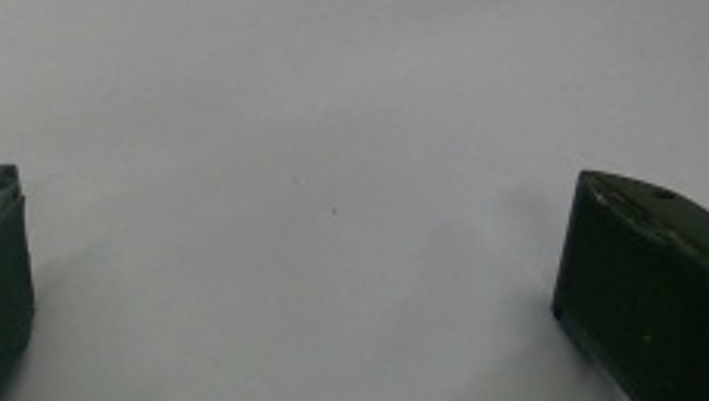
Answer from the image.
What's the range from the camera to pixel (153, 362)? [inches]
=> 3.7
What's the range from the camera to pixel (38, 380)? [inches]
=> 3.6
What's the range from the camera to pixel (688, 299)? [inches]
=> 3.0
What's the range from the camera to pixel (520, 371)? [inches]
=> 4.1
What's the range from the camera to pixel (586, 287)? [inches]
=> 3.6
